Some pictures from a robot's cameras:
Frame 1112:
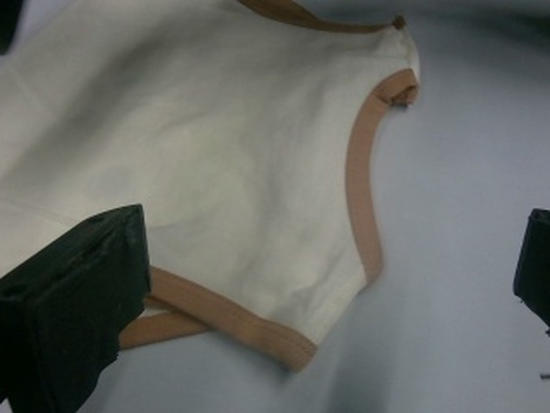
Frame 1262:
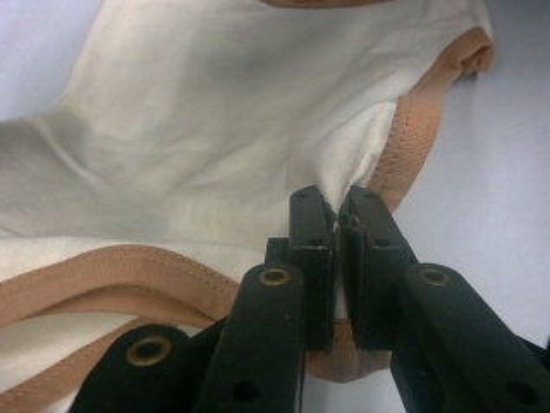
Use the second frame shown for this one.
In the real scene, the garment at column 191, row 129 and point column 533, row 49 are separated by 16.9 cm, point to point.
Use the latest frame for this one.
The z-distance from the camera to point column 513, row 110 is 15.5 cm.
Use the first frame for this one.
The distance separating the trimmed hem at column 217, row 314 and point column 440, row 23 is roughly 24.2 cm.
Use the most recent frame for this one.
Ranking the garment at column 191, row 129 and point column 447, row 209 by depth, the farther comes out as the garment at column 191, row 129.
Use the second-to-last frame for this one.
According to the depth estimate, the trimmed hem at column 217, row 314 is 15.2 cm from the camera.
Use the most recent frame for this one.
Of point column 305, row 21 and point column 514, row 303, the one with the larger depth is point column 305, row 21.
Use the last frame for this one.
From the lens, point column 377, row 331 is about 7.8 cm away.
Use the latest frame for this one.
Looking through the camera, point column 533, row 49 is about 16.3 cm away.
